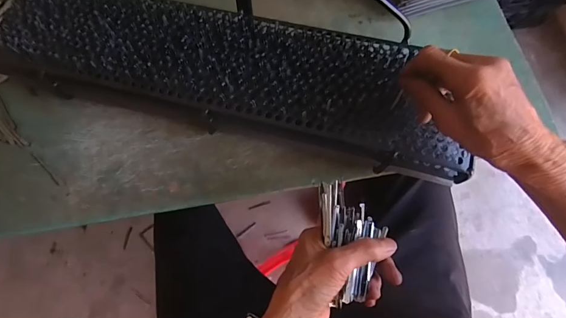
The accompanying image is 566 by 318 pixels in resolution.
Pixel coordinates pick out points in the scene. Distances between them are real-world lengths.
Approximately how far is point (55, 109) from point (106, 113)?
73mm

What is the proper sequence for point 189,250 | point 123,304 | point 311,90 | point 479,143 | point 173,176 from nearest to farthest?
1. point 479,143
2. point 311,90
3. point 173,176
4. point 189,250
5. point 123,304

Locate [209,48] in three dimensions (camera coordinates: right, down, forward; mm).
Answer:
(-88, -132, 395)

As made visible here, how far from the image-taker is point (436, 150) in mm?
387

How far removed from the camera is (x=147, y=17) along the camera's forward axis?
408 mm

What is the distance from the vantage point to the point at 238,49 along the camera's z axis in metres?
0.40

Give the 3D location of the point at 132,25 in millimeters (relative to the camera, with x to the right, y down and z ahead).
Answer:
(-187, -165, 404)

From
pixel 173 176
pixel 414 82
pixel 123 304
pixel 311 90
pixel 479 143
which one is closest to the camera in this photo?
pixel 479 143

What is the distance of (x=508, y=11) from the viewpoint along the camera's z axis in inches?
49.15

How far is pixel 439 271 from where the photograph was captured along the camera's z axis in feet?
1.55

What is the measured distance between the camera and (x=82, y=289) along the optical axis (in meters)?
0.94

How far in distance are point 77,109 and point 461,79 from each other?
0.47m

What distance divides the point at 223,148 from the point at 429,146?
0.818 ft

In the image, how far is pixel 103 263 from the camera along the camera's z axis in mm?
945

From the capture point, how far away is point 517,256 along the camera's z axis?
0.99 meters

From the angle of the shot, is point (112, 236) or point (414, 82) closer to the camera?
point (414, 82)

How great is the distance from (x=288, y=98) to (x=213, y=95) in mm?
87

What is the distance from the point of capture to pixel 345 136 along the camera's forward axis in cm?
38.5

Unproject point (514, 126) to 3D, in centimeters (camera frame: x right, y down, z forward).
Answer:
(17.9, -2.6, 27.8)

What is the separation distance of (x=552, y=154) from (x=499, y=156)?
3.4cm

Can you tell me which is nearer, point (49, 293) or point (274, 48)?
point (274, 48)

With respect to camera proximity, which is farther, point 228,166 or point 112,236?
point 112,236

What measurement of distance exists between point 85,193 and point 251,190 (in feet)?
0.72
